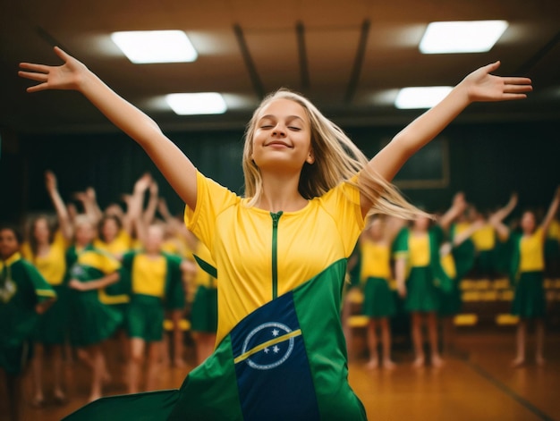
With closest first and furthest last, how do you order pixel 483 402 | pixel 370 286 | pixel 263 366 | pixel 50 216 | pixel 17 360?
pixel 263 366 < pixel 17 360 < pixel 483 402 < pixel 370 286 < pixel 50 216

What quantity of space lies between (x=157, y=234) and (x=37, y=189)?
5.81 metres

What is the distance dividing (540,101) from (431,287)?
2039 mm

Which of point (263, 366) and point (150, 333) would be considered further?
point (150, 333)

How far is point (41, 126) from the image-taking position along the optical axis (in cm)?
614

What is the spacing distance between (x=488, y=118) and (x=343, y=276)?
357 inches

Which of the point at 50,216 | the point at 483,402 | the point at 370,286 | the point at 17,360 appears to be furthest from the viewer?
the point at 50,216

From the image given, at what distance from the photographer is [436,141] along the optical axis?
1014 cm

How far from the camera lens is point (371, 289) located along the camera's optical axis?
626 cm

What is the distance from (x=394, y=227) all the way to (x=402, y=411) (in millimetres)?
2777

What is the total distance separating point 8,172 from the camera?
7582 mm

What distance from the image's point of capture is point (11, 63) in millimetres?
4512

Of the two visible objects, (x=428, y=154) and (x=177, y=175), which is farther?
(x=428, y=154)

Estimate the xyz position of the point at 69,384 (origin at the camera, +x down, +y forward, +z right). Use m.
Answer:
(1.57, 5.48, -1.89)

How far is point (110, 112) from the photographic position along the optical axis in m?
1.48

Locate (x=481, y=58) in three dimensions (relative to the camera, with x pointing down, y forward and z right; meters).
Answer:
(-1.31, 5.26, 1.74)

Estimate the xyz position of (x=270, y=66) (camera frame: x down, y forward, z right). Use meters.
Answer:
(-1.47, 6.23, -0.10)

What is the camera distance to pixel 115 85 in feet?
16.2

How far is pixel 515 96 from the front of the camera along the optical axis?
4.93ft

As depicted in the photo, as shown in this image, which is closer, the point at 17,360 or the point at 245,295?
the point at 245,295

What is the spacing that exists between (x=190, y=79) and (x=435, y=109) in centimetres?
524

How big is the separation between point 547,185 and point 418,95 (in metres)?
3.90

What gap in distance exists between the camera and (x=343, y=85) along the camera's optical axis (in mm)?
7008
